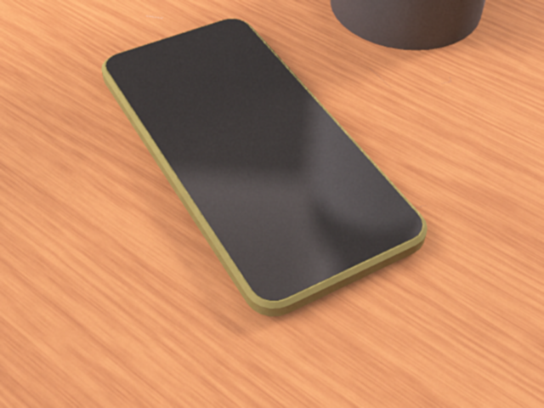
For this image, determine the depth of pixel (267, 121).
31.4 cm
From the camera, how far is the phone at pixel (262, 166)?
29.8 cm
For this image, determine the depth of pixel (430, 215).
29.4 cm
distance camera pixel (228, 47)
34.6 cm
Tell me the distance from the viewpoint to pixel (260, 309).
25.9 cm
